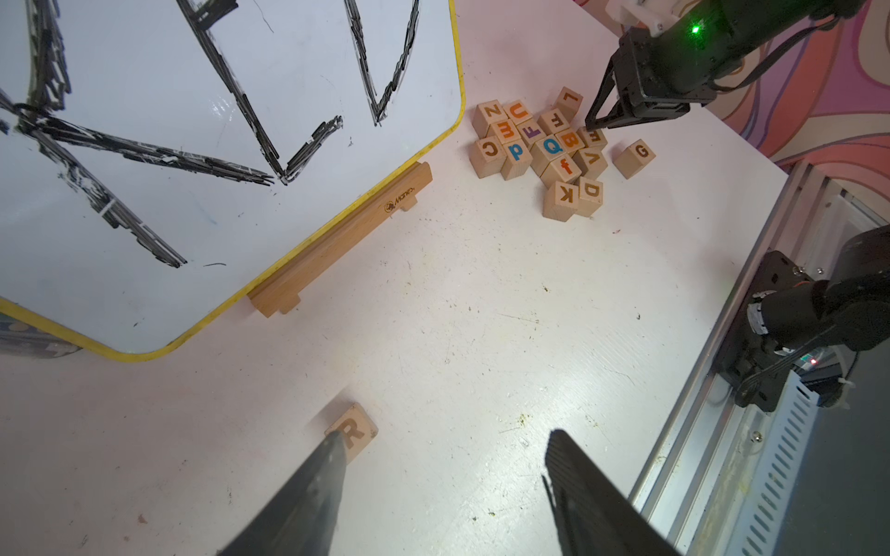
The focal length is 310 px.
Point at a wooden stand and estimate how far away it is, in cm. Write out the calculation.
Location: (273, 296)
Edges: (258, 310), (431, 175)
Size in the image = √((431 - 258)² + (310 - 175)²) = 219 px
Real size ≈ 18.6 cm
Depth = focal length × real size / size in the image = 310 × 18.6 / 219 = 26.3 cm
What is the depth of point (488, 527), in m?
0.262
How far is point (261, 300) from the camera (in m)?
0.241
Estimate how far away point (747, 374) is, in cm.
33.8
